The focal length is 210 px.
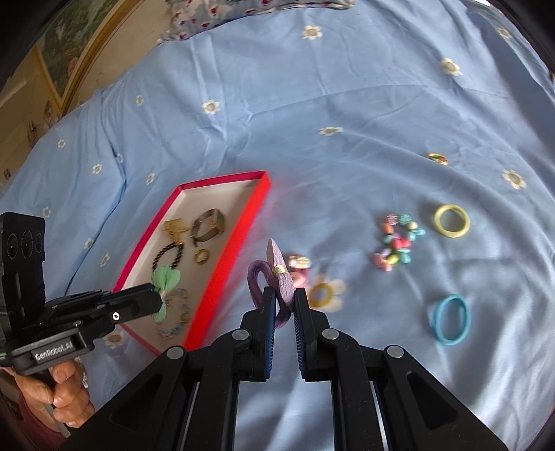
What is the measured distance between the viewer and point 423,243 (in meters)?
0.173

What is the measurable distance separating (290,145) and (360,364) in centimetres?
37.8

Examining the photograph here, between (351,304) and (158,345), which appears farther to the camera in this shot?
(158,345)

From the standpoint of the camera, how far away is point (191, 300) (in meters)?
0.235

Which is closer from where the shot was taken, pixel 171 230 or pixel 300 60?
pixel 171 230

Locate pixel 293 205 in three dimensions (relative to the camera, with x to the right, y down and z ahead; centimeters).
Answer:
(1.5, -4.2, 27.6)

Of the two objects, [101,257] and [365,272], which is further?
[101,257]

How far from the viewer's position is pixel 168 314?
23.2 centimetres

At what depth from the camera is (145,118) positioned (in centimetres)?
52.7

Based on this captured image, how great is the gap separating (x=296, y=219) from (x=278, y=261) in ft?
0.432

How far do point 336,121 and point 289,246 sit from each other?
11.44 inches

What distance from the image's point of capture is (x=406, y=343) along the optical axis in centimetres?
12.7

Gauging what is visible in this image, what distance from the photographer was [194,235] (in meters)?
0.308

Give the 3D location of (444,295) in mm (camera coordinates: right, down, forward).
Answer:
(135, 48, 134)

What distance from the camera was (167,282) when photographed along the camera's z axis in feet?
0.492

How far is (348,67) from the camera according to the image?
1.108 feet

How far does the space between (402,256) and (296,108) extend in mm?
398
